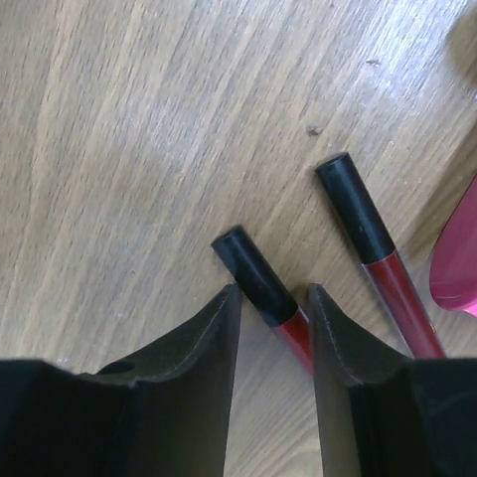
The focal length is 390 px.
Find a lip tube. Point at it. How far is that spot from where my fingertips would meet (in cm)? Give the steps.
Where the fingertips would meet: pixel (273, 292), depth ≈ 14.9 cm
Lip tube: pixel (342, 183), depth ≈ 13.0 cm
Ahead = object depth - fingertip depth = 13.0 - 14.9 = -1.9 cm
Right of the fingertips ≈ 2.4 cm
Down from the fingertips ≈ -3.9 cm
Distance = √(ahead² + right² + down²) = √((-1.9)² + 2.4² + (-3.9)²) = 5.0 cm
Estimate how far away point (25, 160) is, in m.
0.138
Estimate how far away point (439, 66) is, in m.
0.131
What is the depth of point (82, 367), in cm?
16.1
